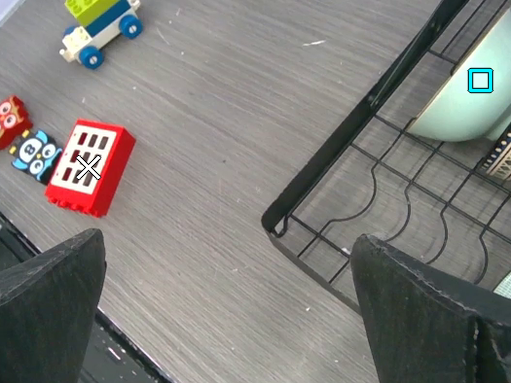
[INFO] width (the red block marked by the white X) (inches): 3
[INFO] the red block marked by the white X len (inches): 4
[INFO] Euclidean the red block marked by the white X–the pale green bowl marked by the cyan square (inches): 15
